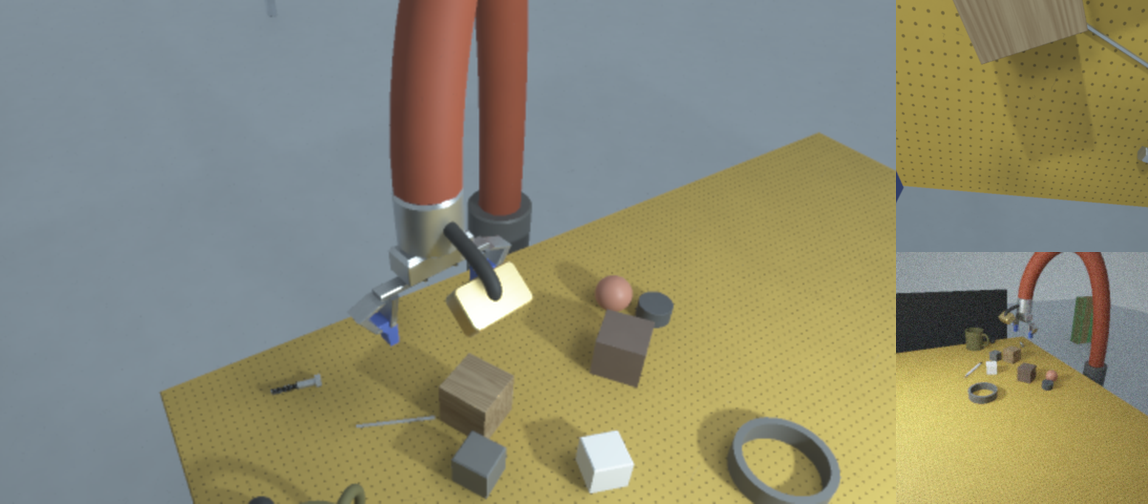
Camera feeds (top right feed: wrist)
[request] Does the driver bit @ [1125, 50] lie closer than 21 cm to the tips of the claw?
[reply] Yep
